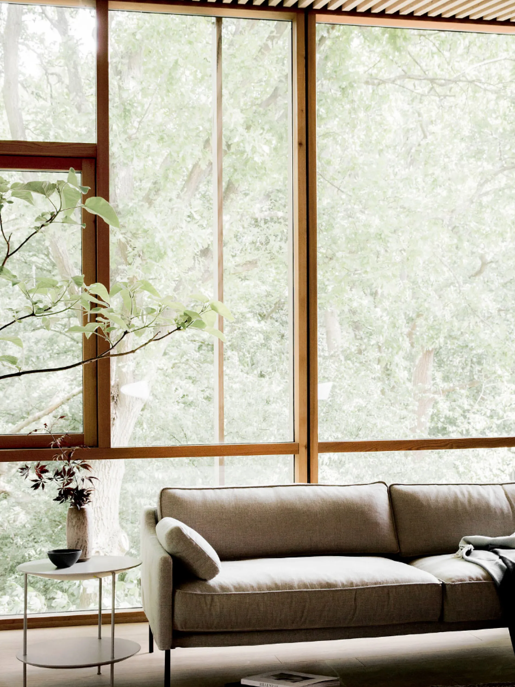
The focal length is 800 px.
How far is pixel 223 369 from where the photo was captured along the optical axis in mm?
4251

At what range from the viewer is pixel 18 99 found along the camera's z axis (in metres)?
4.04

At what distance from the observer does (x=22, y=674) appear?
3291 millimetres

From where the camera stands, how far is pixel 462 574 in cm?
322

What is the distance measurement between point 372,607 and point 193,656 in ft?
2.93

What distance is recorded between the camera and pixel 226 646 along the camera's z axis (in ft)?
9.78

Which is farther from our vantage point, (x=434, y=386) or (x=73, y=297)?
(x=434, y=386)

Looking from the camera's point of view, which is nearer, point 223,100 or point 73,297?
point 73,297

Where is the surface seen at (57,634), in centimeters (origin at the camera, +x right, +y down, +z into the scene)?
(-94, 137, 375)

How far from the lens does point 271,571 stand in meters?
3.15

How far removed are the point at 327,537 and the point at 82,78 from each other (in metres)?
2.57

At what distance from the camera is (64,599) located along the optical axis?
3997 mm

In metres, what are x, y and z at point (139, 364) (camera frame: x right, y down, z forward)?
(-0.61, 0.11, 4.16)

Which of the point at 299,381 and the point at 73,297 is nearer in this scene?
the point at 73,297

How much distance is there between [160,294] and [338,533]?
60.1 inches

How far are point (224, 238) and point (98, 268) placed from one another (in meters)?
0.68

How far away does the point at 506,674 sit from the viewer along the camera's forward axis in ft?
10.7

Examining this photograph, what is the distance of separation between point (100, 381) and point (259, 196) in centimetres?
130

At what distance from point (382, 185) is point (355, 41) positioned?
80cm

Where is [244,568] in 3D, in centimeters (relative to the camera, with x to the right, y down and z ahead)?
(-5, 91, 323)

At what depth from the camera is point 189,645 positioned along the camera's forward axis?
9.78 ft
